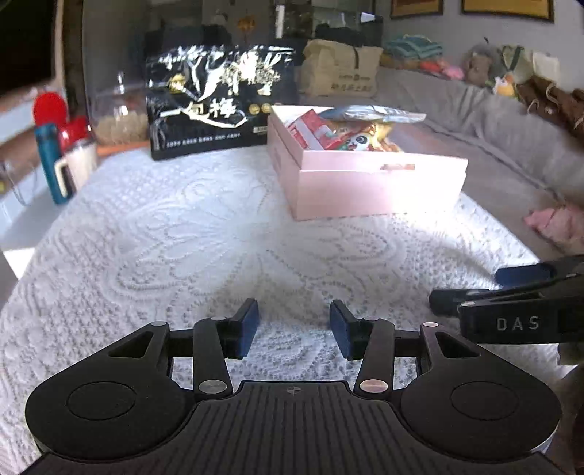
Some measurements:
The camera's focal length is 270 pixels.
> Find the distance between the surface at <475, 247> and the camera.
23.3 centimeters
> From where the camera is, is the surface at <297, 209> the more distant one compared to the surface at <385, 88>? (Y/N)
N
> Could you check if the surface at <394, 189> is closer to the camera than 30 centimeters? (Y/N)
Y
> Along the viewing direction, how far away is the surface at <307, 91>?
161.1 centimeters
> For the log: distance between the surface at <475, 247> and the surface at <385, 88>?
181.8 centimeters
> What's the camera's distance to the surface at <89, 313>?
14.9 centimeters
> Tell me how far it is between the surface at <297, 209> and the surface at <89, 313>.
19.3 centimeters
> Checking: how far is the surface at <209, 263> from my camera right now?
19.9 centimeters
